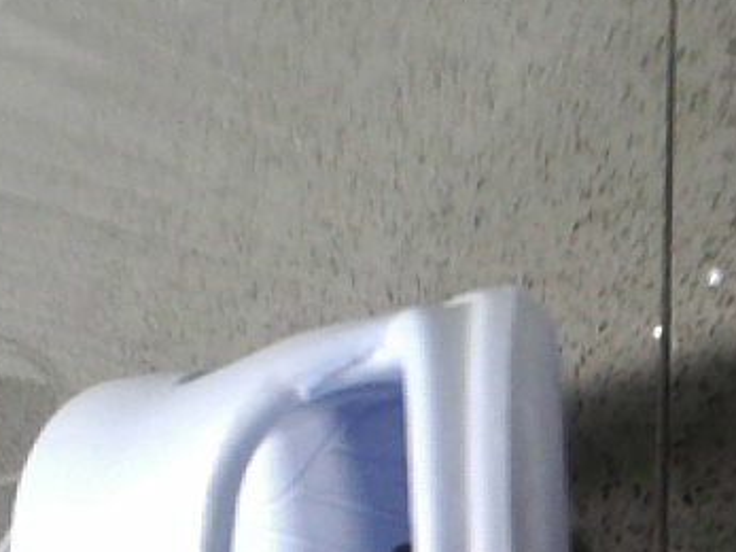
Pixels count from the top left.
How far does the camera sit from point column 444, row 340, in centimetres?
Point column 444, row 340 sits about 10.4cm away.
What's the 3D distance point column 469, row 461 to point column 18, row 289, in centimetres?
I'd say 63.3cm.
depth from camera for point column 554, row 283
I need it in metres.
About 0.300m.
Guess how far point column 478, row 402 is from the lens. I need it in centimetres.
I'd say 9.6cm.
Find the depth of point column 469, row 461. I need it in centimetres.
Looks like 9.3cm.
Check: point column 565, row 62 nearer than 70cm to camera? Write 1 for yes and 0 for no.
1
